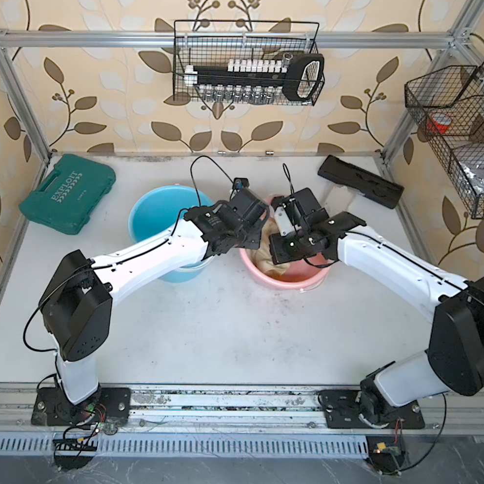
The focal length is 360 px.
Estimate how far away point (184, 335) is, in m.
0.860
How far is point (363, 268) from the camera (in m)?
0.574
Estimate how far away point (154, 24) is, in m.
0.918
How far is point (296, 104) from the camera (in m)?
0.908
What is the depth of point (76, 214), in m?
1.027
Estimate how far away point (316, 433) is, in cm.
72.8
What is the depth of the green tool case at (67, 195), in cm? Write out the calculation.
Physical size ≈ 25.0 cm
Edges: (42, 226), (92, 164)
Size in the image = √((92 − 42)² + (226 − 164)²) = 80 px
Depth = focal length × physical size / size in the image = 360 × 25.0 / 80 = 112.5 cm
